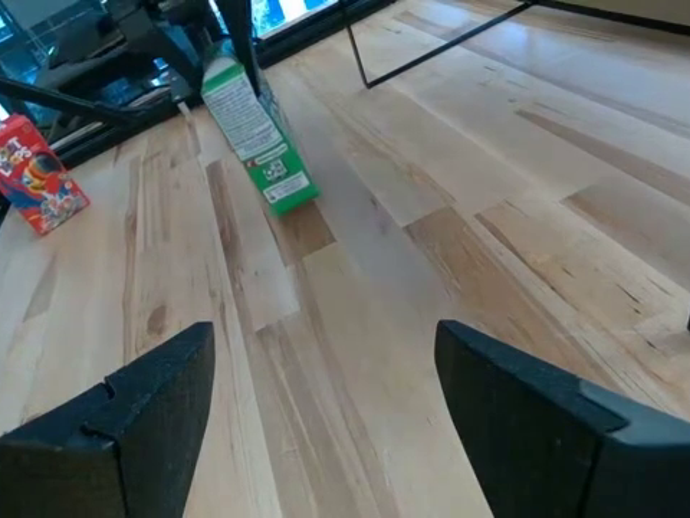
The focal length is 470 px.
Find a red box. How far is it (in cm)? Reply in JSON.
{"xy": [10, 153], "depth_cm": 52.4}
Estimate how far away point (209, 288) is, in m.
0.374
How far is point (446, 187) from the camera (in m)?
0.348
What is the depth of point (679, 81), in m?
0.332
